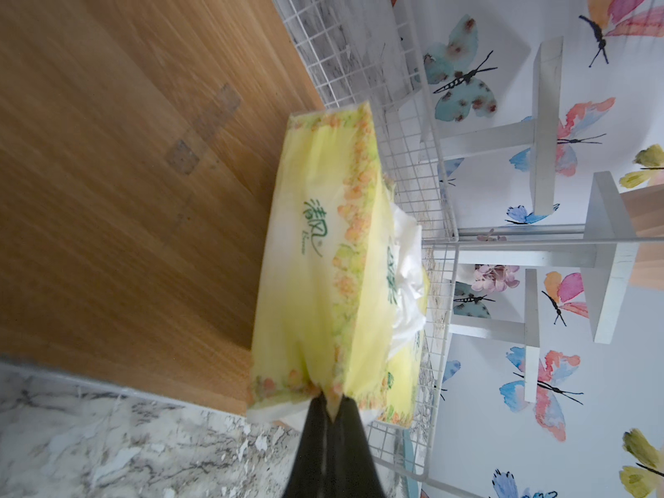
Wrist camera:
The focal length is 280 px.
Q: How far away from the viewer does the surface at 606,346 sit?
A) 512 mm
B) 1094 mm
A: A
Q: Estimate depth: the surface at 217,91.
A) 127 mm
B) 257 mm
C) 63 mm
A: A
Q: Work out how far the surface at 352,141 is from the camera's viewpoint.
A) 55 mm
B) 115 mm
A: B
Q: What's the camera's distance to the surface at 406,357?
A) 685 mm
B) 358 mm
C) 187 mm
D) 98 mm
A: C
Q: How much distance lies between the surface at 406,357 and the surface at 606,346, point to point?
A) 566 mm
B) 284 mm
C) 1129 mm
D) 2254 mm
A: A
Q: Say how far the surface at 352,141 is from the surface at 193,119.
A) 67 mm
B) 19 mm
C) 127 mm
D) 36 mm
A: A
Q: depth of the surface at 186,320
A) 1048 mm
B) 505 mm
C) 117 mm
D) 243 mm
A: C
